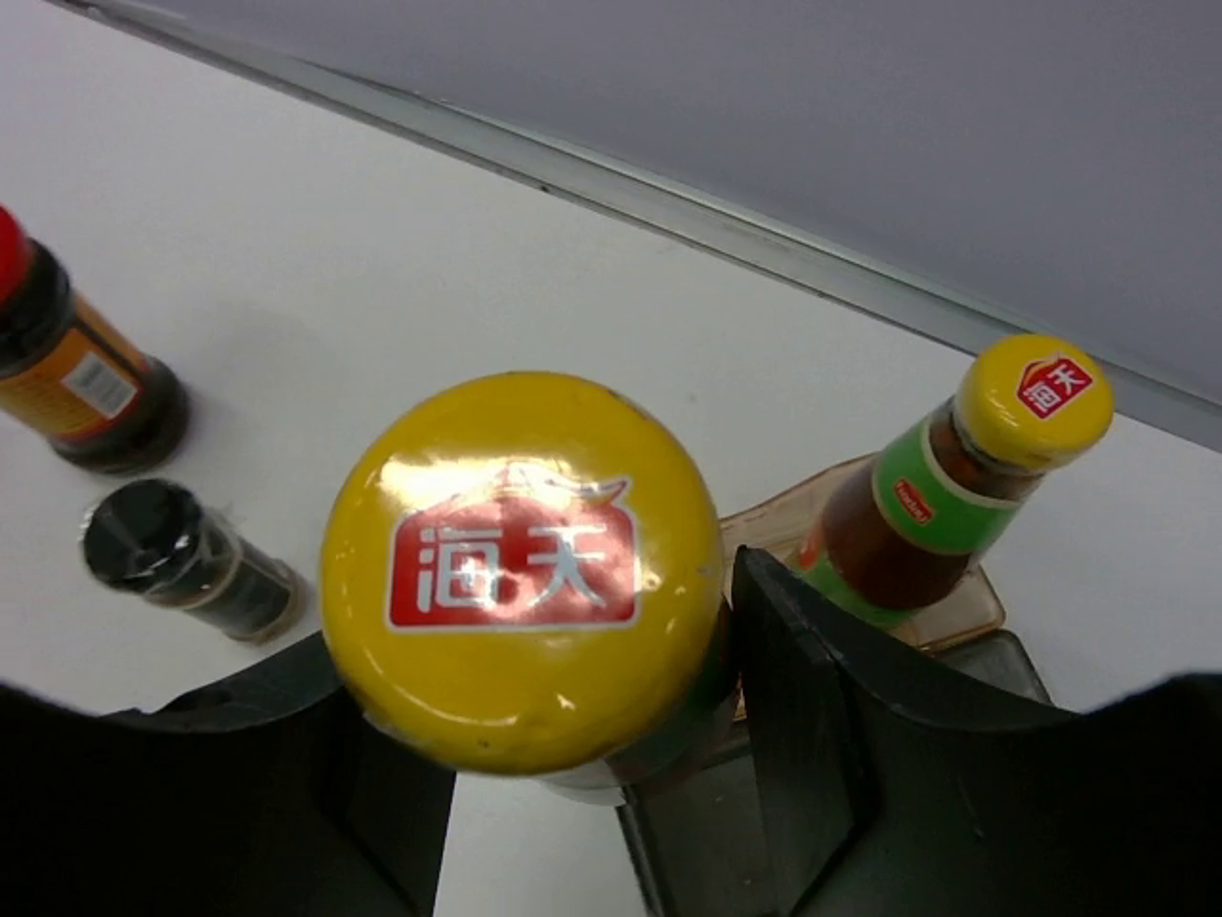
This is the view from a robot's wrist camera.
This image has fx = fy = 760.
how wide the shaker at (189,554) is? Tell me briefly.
Measured across, the shaker at (189,554) comes to 3.7 centimetres.

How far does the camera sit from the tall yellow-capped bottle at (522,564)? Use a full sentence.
In this image, the depth of the tall yellow-capped bottle at (522,564) is roughly 6.9 centimetres.

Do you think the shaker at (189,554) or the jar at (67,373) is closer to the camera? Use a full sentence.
Checking the shaker at (189,554) against the jar at (67,373), the one with less depth is the shaker.

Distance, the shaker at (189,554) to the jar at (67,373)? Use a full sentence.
In the real scene, the shaker at (189,554) and the jar at (67,373) are separated by 12.0 centimetres, point to point.

